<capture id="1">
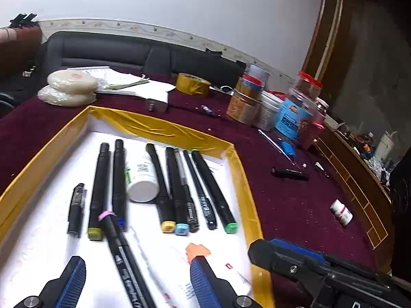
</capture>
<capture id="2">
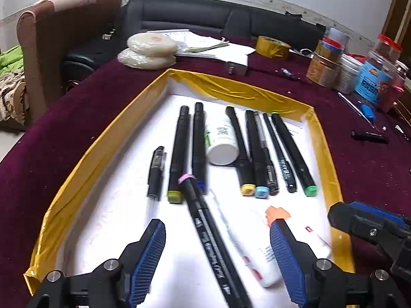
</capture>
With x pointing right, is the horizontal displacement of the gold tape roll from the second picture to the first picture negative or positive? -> Negative
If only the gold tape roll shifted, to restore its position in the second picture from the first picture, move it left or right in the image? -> Right
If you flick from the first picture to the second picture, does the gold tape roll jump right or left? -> Right
